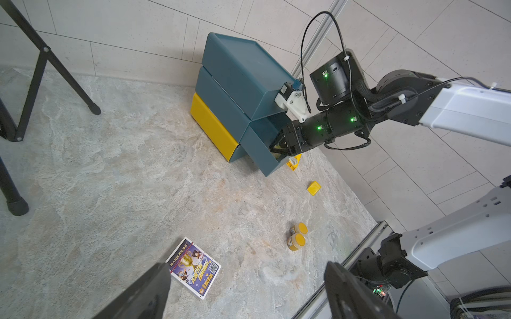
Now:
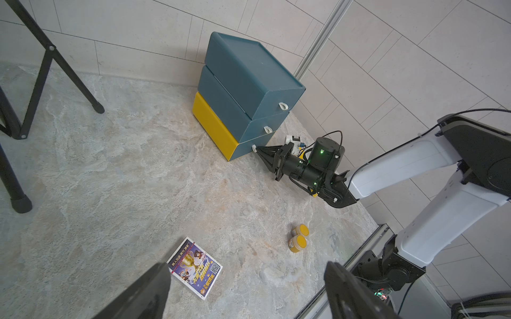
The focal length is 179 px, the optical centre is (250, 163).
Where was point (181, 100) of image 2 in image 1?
[178, 101]
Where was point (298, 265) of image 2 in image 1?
[297, 263]
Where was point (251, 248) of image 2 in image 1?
[250, 247]
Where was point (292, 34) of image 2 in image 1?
[289, 33]
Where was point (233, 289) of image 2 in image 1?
[232, 289]
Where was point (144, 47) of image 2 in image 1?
[141, 47]
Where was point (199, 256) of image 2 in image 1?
[197, 256]
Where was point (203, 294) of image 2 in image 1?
[201, 294]
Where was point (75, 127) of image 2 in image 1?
[71, 128]
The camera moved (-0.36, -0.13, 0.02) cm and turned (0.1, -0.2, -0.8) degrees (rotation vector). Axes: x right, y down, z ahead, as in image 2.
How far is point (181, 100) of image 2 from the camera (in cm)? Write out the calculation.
Match in image 1: (178, 101)
Lens distortion: small
Corrected for the turn = (178, 101) rotated by (-0.1, 0.2, 0.8) degrees = (180, 100)
Disparity in x = 180 - 181 = -1 px, too small to triangulate
Depth ≈ 54.9 cm
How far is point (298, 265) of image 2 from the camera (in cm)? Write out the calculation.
Match in image 1: (297, 263)
Lens distortion: small, but non-square pixels can throw off triangulation
Depth ≈ 41.7 cm
